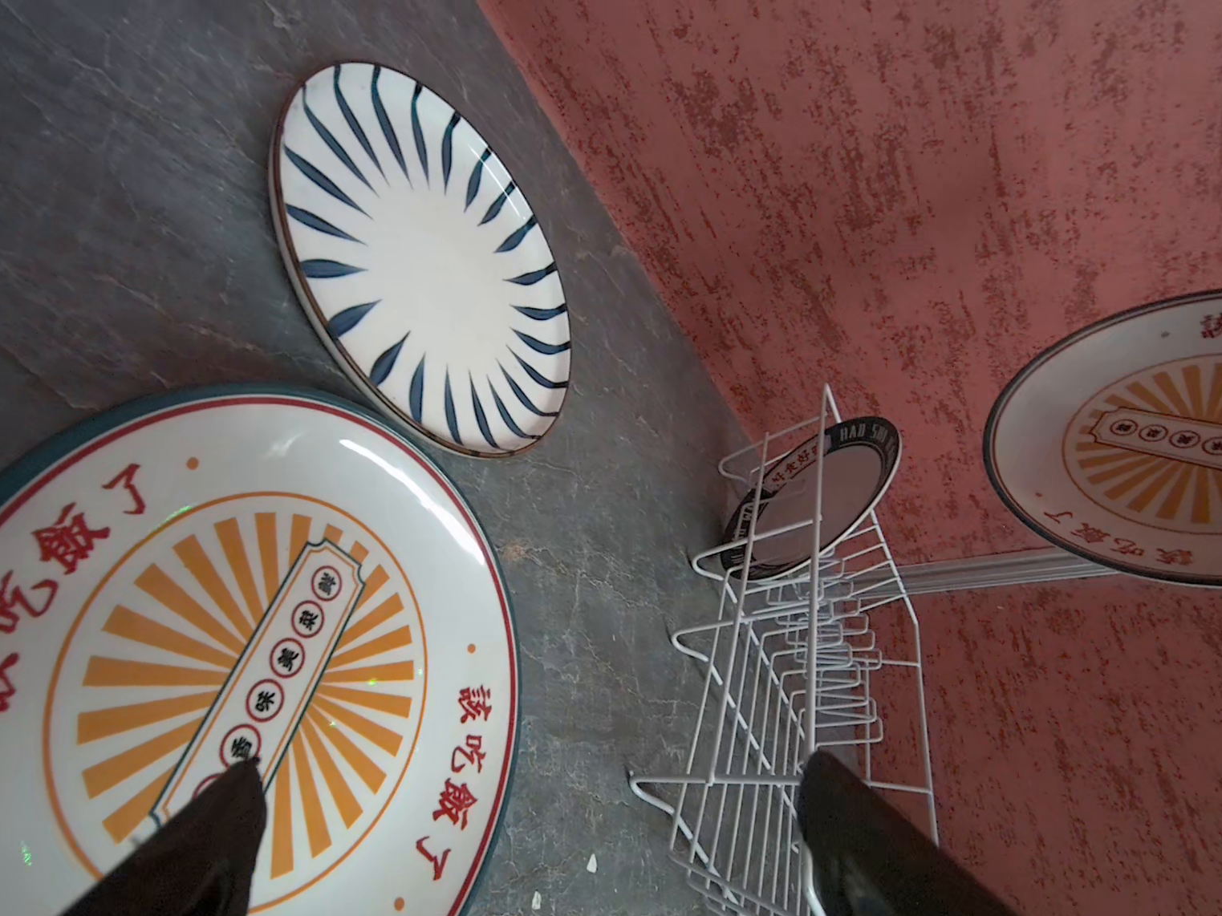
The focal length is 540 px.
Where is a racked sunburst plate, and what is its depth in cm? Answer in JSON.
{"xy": [1145, 439], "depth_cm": 33.2}
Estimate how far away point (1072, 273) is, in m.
0.481
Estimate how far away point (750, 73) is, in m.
0.426
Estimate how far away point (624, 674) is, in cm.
36.8
